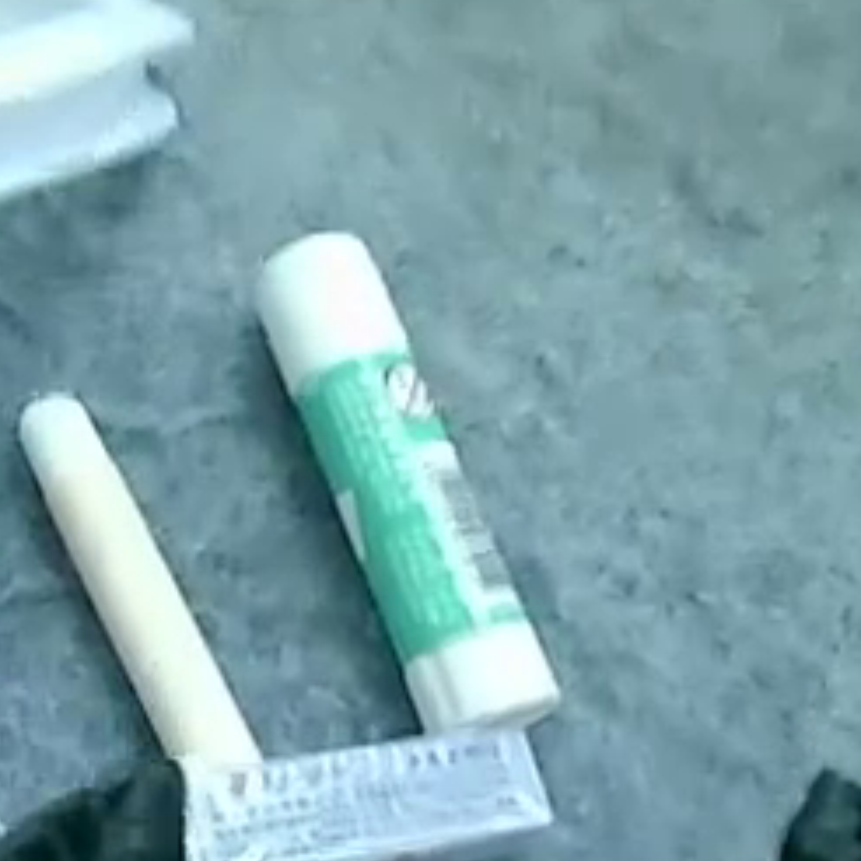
| width (the glue stick) | 19 mm |
| real length of the glue stick | 83 mm |
